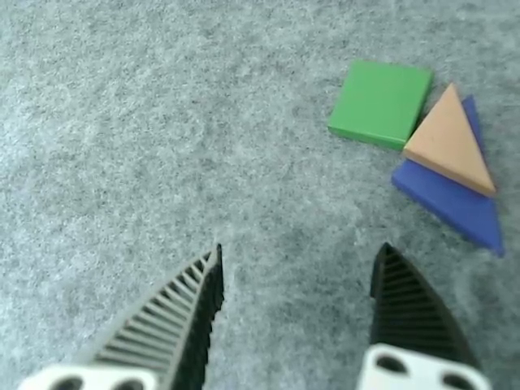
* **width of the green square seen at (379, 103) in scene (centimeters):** 3.5
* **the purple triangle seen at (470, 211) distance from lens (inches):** 5.4
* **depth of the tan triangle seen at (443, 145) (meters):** 0.142
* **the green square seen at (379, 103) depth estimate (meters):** 0.163
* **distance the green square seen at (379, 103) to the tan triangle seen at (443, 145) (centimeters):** 3.5
